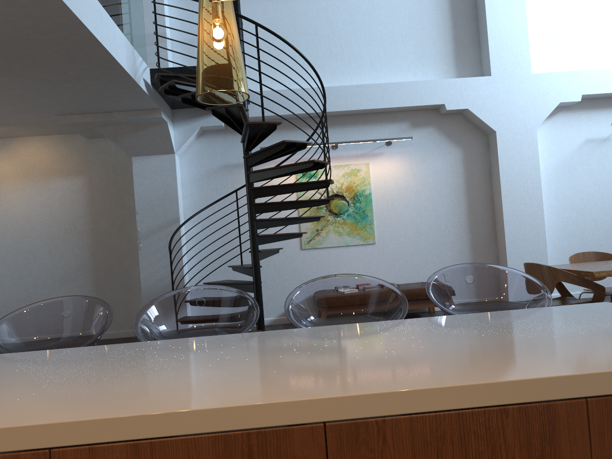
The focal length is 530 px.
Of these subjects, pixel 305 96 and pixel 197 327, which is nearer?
pixel 197 327

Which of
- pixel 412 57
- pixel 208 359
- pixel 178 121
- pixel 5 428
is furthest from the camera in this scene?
pixel 412 57

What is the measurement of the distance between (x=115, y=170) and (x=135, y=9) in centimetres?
250

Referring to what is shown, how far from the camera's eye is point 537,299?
7.64 ft

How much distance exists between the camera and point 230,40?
1429 millimetres

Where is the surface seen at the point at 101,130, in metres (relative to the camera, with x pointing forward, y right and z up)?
(7.06, -2.73, 1.32)

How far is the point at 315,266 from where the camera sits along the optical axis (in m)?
7.78

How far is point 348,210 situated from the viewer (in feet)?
25.7

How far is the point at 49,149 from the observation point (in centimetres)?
765

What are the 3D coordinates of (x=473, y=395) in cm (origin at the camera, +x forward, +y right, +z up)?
(112, 35, -35)

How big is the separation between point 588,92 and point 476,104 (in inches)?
66.2

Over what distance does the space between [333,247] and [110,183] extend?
3.37 metres

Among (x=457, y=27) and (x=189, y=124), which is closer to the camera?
(x=189, y=124)

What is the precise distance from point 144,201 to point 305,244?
7.72ft

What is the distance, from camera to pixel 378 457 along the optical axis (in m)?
1.11

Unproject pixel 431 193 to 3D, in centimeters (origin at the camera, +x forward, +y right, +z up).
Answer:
(789, 187, 53)

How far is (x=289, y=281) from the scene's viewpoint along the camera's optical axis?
25.5 ft

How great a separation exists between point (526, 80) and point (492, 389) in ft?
24.8

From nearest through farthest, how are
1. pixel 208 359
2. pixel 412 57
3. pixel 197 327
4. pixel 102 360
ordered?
pixel 208 359 < pixel 102 360 < pixel 197 327 < pixel 412 57

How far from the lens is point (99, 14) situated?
4.50 m

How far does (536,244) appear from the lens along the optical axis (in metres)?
7.64

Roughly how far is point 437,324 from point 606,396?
73cm

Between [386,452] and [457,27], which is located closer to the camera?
[386,452]
